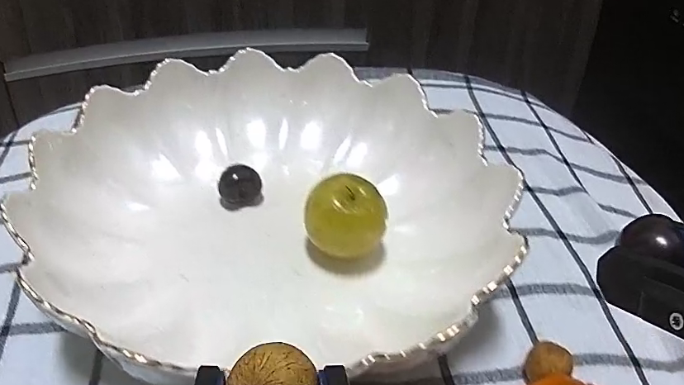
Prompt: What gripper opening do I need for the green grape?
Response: 46mm.

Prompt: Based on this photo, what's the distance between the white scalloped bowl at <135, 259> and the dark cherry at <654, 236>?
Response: 269mm.

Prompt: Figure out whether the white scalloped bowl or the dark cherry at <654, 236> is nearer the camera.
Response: The dark cherry.

